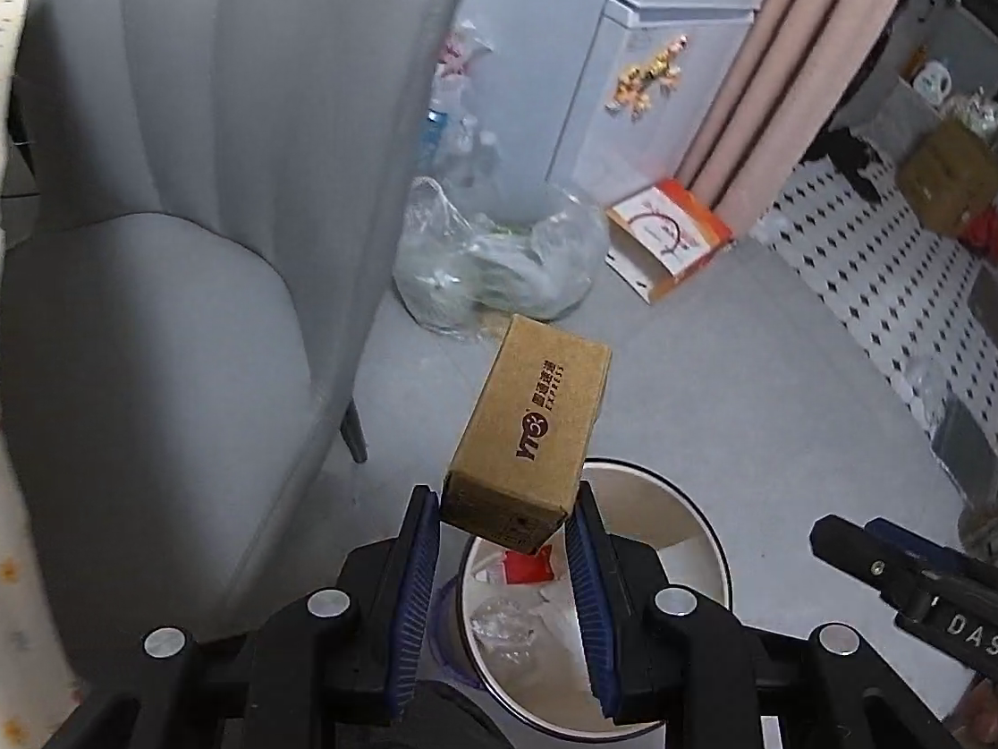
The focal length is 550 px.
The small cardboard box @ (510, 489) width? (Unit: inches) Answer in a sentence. The physical width of the small cardboard box @ (510, 489) comes out to 1 inch.
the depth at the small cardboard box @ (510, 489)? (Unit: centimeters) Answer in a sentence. From the viewpoint of this photo, the small cardboard box @ (510, 489) is 11 centimeters away.
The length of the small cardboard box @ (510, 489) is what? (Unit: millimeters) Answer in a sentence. At its longest, the small cardboard box @ (510, 489) measures roughly 51 millimeters.
